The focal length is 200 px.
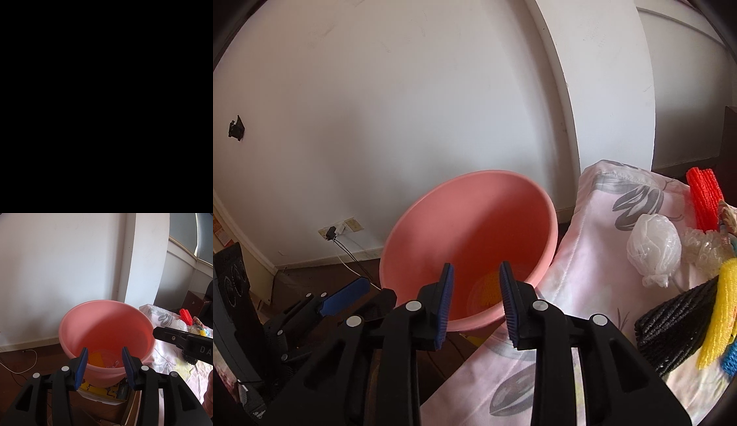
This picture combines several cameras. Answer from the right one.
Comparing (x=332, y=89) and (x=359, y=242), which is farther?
(x=359, y=242)

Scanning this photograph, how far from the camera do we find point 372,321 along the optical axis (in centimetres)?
6.8

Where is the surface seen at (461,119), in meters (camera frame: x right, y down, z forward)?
(-0.045, -0.285, 0.545)

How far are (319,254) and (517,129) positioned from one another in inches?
63.21

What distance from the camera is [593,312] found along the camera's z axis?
14.1 cm

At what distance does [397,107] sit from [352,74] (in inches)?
8.16

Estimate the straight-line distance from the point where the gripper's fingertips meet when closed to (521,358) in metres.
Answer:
0.090

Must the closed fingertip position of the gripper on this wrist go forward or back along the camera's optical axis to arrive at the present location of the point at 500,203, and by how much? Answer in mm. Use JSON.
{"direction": "forward", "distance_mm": 181}

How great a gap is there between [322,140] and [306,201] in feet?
1.517

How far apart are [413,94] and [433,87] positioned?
64 millimetres

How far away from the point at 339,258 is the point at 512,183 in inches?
55.56

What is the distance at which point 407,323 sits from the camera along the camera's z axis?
6.6cm

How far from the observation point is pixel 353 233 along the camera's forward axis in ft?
3.194

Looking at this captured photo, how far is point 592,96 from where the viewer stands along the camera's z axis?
0.356 meters

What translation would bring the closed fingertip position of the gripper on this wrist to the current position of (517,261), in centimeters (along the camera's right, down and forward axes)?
(7.3, 4.6, 22.5)

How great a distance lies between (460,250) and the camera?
37.2 cm

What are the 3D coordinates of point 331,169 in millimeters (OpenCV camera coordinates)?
(-617, -201, 683)

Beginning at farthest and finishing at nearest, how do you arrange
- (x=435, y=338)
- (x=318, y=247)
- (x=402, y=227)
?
(x=318, y=247) > (x=402, y=227) > (x=435, y=338)

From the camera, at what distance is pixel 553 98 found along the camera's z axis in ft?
1.537

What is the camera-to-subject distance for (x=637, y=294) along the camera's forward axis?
131 millimetres

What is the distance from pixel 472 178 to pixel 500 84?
0.348m

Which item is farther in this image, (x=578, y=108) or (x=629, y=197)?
(x=578, y=108)

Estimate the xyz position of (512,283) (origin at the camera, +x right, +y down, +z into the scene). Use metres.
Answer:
(0.018, 0.034, 0.096)

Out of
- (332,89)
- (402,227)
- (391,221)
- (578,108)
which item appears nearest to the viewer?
(402,227)

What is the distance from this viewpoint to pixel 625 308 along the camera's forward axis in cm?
12.9

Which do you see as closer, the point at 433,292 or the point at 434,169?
the point at 433,292

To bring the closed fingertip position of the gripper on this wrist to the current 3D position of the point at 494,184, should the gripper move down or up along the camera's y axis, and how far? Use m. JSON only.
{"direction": "up", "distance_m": 0.083}
